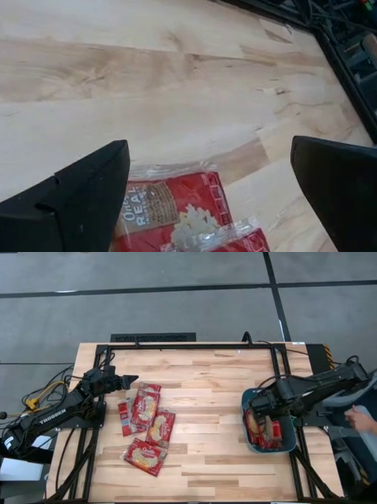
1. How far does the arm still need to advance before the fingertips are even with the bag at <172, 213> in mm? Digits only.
53
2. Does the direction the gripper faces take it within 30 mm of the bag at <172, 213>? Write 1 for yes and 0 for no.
0
